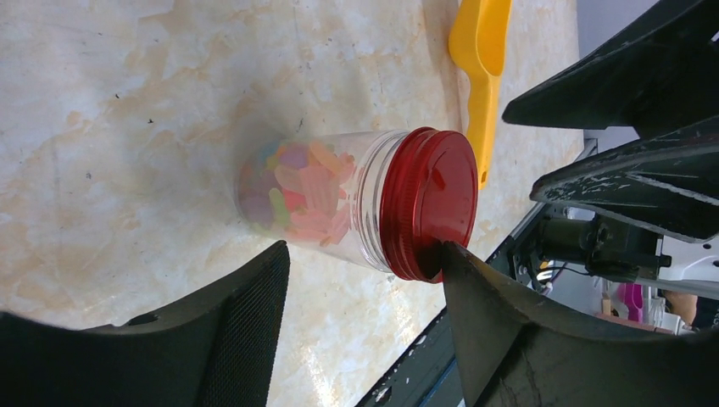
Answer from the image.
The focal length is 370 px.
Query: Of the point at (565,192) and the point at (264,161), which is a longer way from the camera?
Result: point at (264,161)
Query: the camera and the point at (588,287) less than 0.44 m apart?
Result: no
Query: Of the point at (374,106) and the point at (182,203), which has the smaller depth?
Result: point at (182,203)
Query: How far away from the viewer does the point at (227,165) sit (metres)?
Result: 0.213
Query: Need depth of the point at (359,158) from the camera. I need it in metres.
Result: 0.155
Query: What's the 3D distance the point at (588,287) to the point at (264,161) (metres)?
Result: 0.794
